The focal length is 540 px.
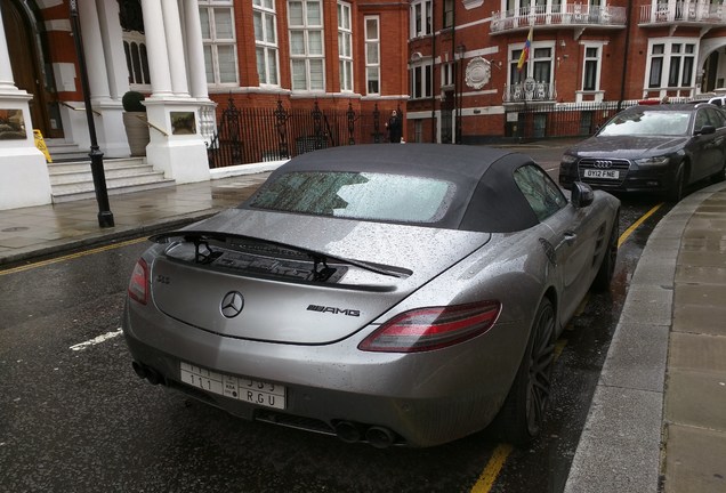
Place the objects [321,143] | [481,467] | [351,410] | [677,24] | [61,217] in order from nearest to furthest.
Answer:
[351,410] → [481,467] → [61,217] → [321,143] → [677,24]

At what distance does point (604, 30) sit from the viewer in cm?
3516

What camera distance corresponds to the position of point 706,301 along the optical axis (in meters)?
4.51

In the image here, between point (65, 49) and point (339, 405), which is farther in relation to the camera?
point (65, 49)

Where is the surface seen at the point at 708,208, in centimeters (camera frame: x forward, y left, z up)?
(880, -565, 63)

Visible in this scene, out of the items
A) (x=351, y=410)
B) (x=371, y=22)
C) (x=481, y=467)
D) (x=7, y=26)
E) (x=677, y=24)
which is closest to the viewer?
(x=351, y=410)

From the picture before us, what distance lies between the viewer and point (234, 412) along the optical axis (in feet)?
7.78

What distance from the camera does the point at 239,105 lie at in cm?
1936

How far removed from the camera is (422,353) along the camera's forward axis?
207 cm

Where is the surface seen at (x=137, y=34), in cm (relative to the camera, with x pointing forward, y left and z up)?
(1769, 740, 695)

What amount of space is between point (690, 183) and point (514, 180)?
8.58 metres

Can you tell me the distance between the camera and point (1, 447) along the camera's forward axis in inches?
109

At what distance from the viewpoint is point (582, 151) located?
31.3 feet

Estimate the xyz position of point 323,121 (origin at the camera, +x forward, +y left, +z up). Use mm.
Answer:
(21766, 1592, 5052)

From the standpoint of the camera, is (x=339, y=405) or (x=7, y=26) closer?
(x=339, y=405)

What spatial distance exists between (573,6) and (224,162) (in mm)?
26843

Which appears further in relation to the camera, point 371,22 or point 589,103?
point 589,103

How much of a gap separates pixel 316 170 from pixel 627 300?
9.89 feet

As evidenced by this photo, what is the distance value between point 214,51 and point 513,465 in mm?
19311

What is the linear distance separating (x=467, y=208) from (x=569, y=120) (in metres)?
35.9

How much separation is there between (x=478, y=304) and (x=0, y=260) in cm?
676

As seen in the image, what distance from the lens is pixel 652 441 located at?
103 inches

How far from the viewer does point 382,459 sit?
8.56 feet
